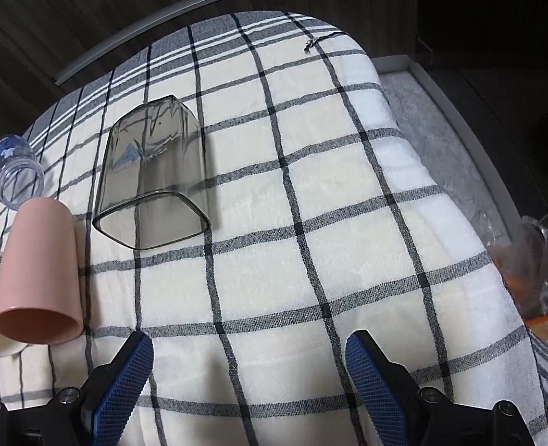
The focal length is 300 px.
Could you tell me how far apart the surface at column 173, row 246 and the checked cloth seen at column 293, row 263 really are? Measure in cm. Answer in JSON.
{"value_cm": 8.5}
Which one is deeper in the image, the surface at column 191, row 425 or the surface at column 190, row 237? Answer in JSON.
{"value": "surface at column 190, row 237"}
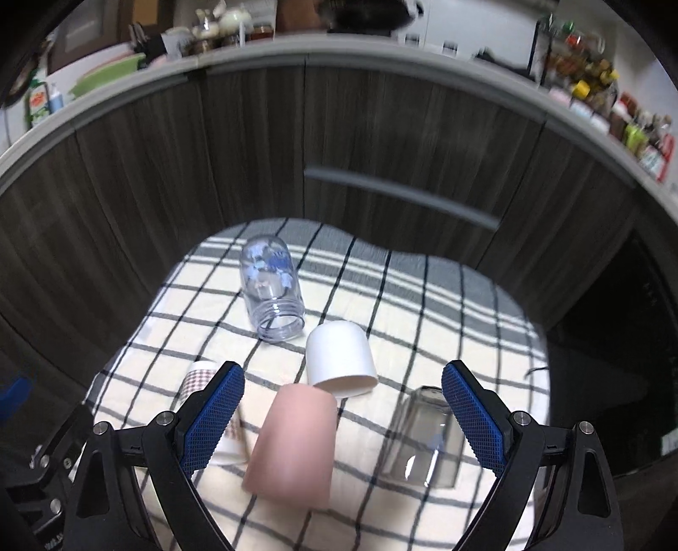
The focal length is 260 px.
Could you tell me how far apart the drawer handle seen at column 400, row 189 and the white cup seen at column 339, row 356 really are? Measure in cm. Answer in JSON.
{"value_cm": 57.9}
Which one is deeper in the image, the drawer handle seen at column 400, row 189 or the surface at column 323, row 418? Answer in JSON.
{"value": "drawer handle seen at column 400, row 189"}
